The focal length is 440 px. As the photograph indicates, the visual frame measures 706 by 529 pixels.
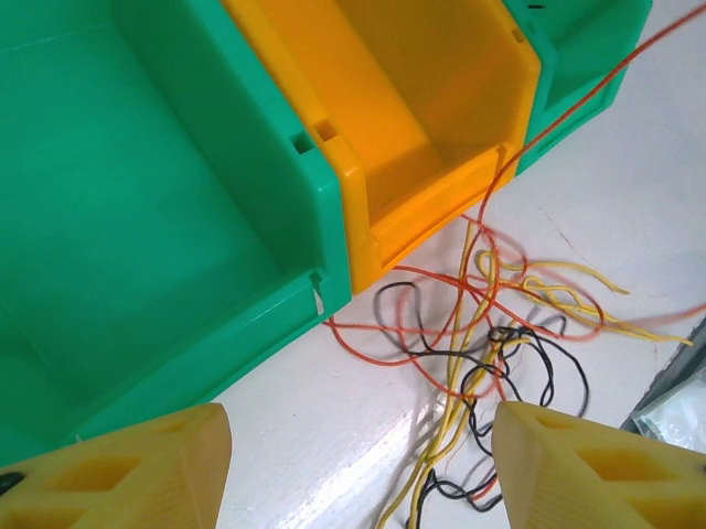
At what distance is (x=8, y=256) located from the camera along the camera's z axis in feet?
0.54

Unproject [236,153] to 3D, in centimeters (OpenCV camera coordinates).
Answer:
(-4.5, -4.3, 16.8)

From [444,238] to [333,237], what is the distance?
11.4cm

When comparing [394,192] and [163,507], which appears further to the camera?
[394,192]

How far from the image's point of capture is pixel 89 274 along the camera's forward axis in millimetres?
174

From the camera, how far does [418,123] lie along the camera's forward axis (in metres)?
0.26

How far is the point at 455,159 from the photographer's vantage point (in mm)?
249

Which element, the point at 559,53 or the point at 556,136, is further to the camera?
the point at 559,53

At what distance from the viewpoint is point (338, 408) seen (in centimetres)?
20.6

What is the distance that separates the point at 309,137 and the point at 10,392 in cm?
11.3

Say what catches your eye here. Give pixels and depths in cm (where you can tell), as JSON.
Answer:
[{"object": "cables", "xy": [491, 352]}, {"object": "table", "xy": [298, 441], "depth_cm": 19.6}, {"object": "green bin", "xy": [143, 220], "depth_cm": 18.6}]

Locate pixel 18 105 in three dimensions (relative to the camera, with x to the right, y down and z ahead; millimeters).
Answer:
(-138, -65, 176)

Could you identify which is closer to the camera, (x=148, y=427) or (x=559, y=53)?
(x=148, y=427)

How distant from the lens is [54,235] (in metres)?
0.17

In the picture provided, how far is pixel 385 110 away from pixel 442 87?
0.115 feet

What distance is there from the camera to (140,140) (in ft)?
0.63

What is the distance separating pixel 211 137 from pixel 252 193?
0.03 meters

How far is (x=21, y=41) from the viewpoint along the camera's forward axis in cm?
17.7
